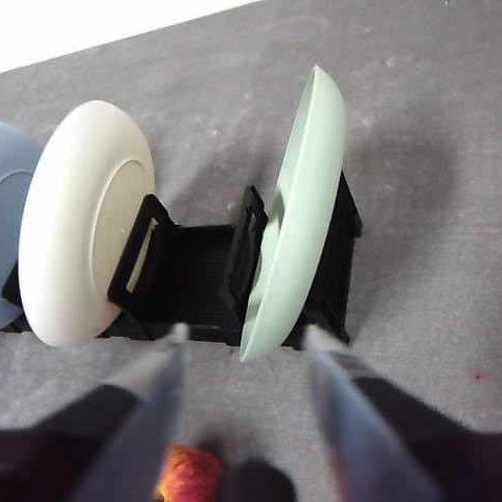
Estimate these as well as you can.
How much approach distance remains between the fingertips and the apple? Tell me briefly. Estimated 10.2 cm.
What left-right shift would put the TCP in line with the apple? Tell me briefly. That's 3.3 cm to the left.
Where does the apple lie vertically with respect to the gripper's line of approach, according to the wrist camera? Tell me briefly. 15.8 cm down in the wrist view.
